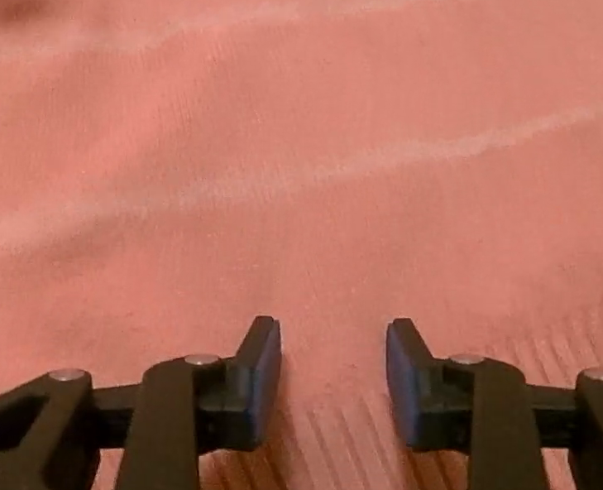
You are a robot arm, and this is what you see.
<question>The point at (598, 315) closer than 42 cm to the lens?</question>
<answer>Yes</answer>
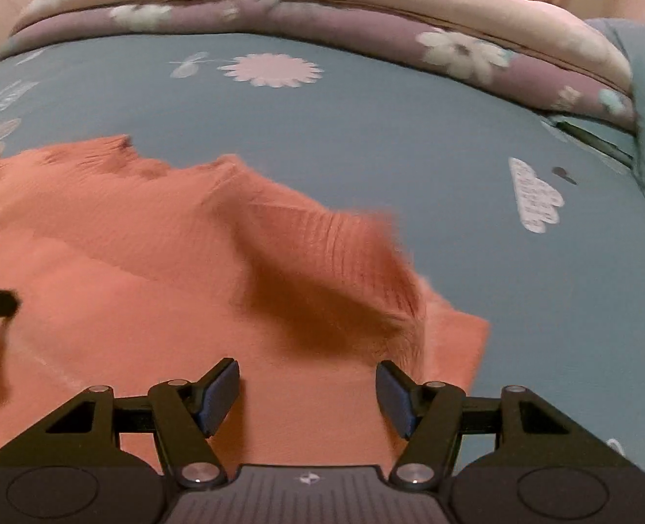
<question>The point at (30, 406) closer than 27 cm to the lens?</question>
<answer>Yes</answer>
